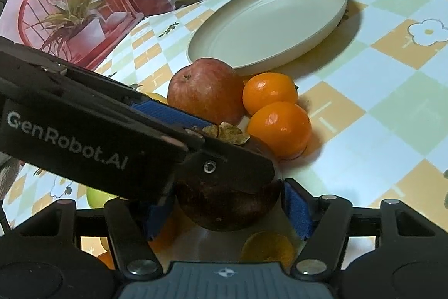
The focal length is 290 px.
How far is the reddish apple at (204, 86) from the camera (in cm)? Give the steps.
Real size ~ 5.7 cm
Edge pixels: (174, 74), (242, 102)
Size in the image = sqrt((242 - 174)**2 + (102 - 74)**2) = 74 px
Distance = focal length * real size / size in the image = 290 * 5.7 / 74 = 22.3 cm
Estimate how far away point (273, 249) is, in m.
0.116
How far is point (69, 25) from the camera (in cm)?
81.7
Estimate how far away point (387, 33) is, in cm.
21.3
